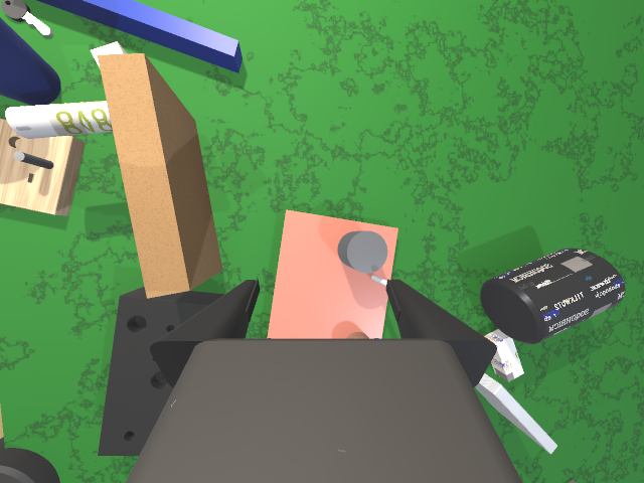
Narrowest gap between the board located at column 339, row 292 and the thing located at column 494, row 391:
10 cm
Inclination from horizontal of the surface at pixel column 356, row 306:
0 degrees
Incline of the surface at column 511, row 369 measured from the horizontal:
1 degree
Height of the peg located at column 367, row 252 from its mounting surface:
4 cm
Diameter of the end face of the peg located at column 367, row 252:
4 cm
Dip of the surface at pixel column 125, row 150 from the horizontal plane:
0 degrees
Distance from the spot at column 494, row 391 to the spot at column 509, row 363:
8 cm
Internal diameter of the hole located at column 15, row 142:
1 cm
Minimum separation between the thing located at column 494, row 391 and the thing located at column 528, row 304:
5 cm
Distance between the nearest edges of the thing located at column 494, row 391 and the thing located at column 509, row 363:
2 cm
